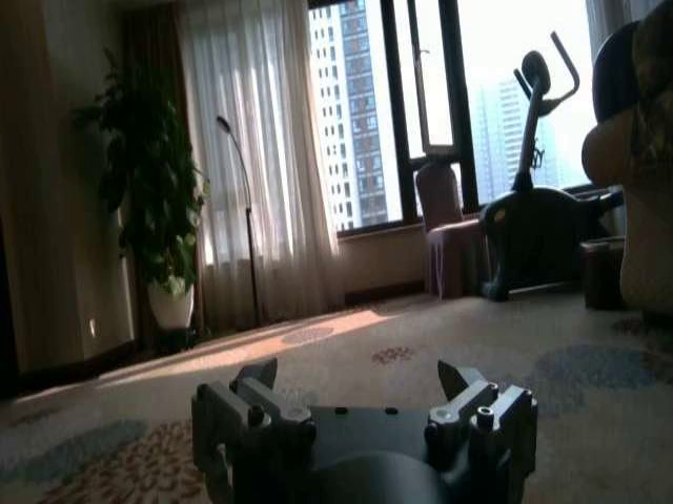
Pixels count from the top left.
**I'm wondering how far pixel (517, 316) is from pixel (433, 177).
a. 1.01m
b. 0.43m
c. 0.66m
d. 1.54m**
d

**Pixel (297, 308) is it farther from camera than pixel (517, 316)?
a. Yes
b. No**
a

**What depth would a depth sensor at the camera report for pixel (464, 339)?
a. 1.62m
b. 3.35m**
a

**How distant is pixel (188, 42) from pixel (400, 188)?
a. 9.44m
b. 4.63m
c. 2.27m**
c

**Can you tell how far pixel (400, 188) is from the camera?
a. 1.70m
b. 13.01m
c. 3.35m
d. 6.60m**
c

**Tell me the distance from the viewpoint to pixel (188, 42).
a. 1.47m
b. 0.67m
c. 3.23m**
c

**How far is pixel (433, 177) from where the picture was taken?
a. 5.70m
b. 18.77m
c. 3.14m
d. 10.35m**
c

